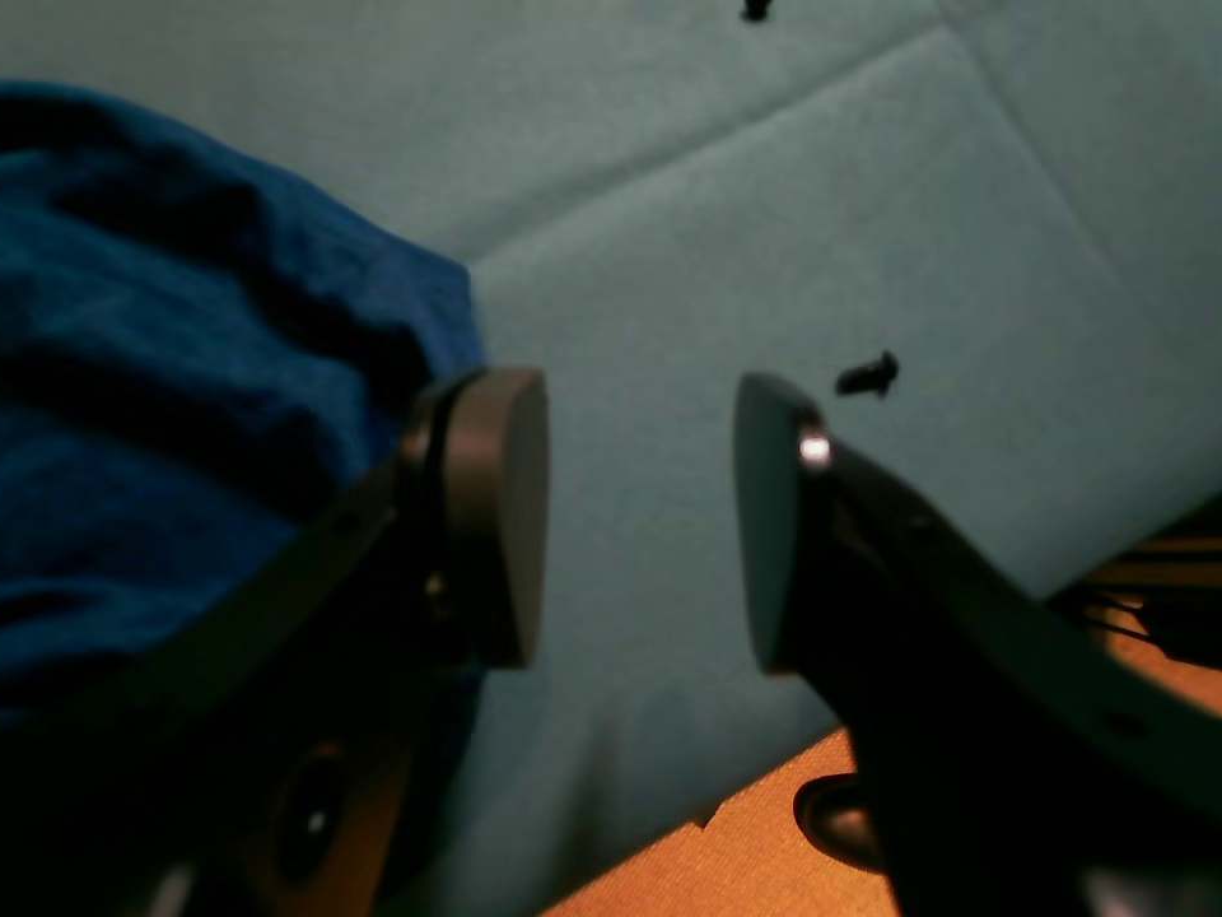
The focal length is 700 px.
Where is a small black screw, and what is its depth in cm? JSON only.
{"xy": [873, 373], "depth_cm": 20.5}
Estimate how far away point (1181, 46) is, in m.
0.236
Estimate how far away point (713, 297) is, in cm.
20.4
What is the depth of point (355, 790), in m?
0.075
